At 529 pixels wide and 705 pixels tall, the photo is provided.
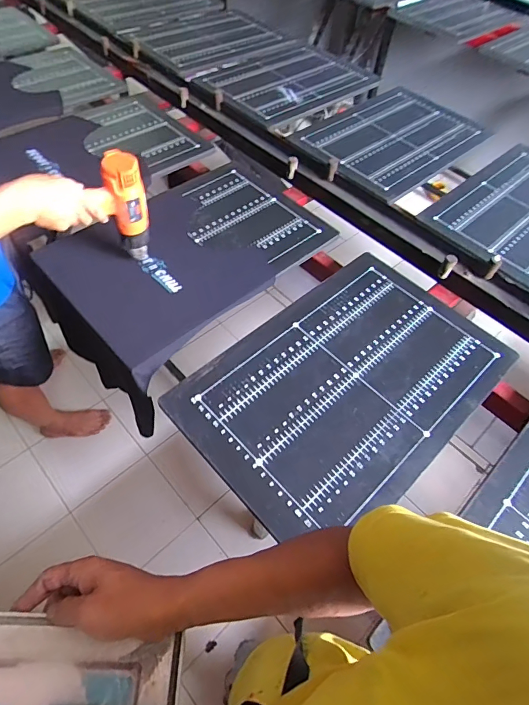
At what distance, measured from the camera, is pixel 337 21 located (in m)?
2.194

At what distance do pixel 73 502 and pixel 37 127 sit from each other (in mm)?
1159

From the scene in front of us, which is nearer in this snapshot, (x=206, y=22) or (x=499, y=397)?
(x=499, y=397)

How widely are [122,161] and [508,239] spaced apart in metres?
0.866

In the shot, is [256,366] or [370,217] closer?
[256,366]

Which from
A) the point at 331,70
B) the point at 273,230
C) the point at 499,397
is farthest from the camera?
the point at 331,70

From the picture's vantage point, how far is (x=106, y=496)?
137.0 cm

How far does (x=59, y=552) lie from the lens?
125.7cm

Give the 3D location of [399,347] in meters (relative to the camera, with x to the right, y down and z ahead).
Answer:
(0.263, -0.010, 0.789)

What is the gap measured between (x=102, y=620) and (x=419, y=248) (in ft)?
2.926

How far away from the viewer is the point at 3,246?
868 mm

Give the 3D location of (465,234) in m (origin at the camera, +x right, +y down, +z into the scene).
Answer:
(0.485, -0.285, 0.978)

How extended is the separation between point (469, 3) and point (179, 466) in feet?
7.731

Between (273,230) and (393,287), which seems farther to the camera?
(273,230)

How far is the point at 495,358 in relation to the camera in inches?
30.90

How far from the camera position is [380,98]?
129.5 centimetres

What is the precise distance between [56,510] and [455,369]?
1278 millimetres

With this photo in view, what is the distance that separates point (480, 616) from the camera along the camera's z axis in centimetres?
22.6

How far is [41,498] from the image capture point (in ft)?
4.394

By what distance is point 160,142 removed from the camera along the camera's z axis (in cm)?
112.0

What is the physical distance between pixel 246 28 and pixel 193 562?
1.941m

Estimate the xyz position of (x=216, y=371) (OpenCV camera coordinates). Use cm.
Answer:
(-8.8, 3.5, 74.5)

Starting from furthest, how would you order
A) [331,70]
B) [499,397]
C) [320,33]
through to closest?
[320,33] → [331,70] → [499,397]
